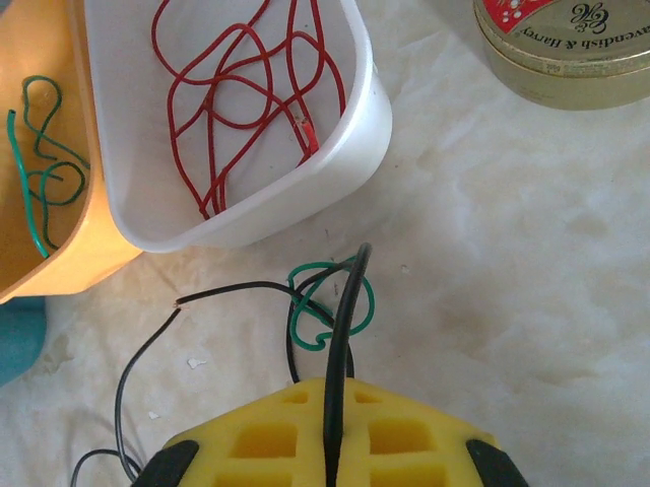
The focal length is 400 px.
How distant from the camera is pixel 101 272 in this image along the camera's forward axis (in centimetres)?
29.1

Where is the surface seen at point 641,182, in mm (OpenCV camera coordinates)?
(128, -27, 160)

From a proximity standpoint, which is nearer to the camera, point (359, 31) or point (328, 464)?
point (328, 464)

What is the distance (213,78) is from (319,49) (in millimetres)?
103

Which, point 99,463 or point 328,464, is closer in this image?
point 328,464

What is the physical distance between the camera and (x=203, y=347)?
25.8 cm

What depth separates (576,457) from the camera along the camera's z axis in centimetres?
15.7

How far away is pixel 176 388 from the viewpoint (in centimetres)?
26.5

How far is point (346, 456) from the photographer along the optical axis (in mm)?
61

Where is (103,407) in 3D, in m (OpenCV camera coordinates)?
(-0.167, 0.120, 0.298)

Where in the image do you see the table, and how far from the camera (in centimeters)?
(528, 285), 17.4 centimeters

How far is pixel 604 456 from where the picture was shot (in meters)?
0.153

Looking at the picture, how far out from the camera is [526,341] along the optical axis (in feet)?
0.563

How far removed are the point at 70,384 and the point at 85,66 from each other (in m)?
0.243

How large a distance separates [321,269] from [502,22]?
0.467 ft

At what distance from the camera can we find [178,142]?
28.1 cm

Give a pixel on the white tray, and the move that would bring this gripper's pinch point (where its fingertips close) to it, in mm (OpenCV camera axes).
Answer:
(335, 163), offset (4, -70, 72)

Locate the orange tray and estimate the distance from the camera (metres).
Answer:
(103,259), 0.269 metres

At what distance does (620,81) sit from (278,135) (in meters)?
0.173

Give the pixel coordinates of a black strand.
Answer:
(347, 305)

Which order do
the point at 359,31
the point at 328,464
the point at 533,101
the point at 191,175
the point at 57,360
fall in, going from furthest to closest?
the point at 57,360
the point at 191,175
the point at 533,101
the point at 359,31
the point at 328,464
